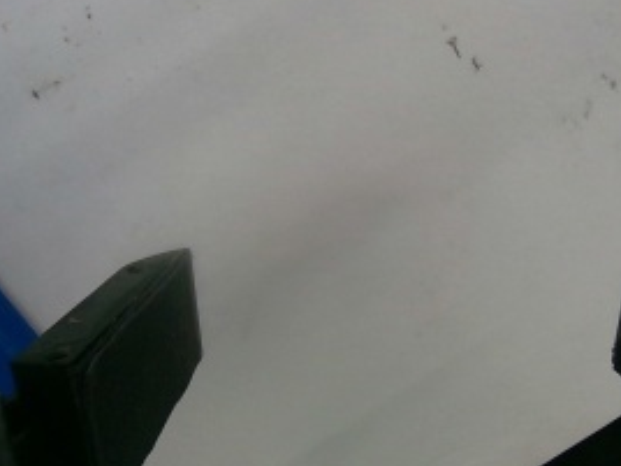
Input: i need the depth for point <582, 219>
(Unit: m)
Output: 0.185 m.
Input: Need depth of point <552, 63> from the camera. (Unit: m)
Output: 0.177 m.
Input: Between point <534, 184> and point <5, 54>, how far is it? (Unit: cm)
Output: 19.0 cm.
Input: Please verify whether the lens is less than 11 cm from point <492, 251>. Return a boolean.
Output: False
